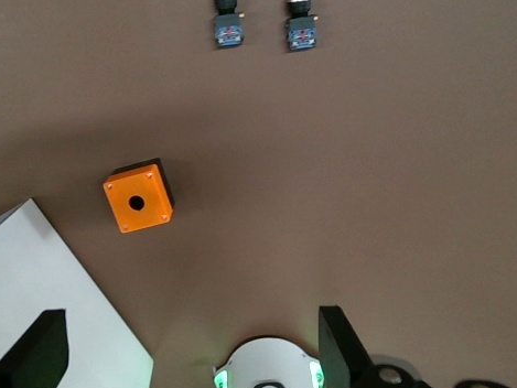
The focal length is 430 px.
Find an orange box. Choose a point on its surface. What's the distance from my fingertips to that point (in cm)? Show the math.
Where the fingertips would meet: at (193, 314), depth ≈ 16.4 cm
Orange box: at (137, 191), depth ≈ 58.2 cm
Ahead = object depth - fingertip depth = 58.2 - 16.4 = 41.8 cm
Right of the fingertips ≈ -10.5 cm
Down from the fingertips ≈ -1.6 cm
Total distance = √(ahead² + right² + down²) = √(41.8² + (-10.5)² + (-1.6)²) = 43.1 cm
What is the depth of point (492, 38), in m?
0.56
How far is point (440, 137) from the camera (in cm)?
60.9
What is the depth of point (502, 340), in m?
0.71
